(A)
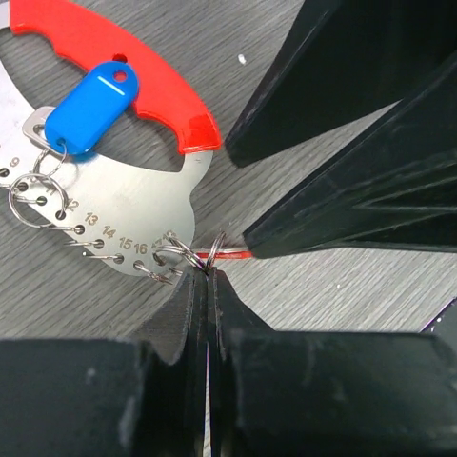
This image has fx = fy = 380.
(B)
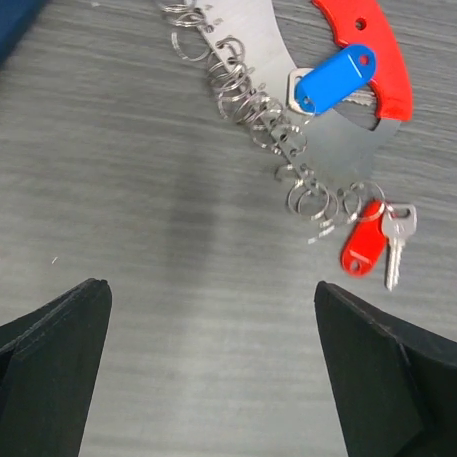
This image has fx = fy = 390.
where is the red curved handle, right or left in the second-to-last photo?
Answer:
left
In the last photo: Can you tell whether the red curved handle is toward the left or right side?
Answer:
right
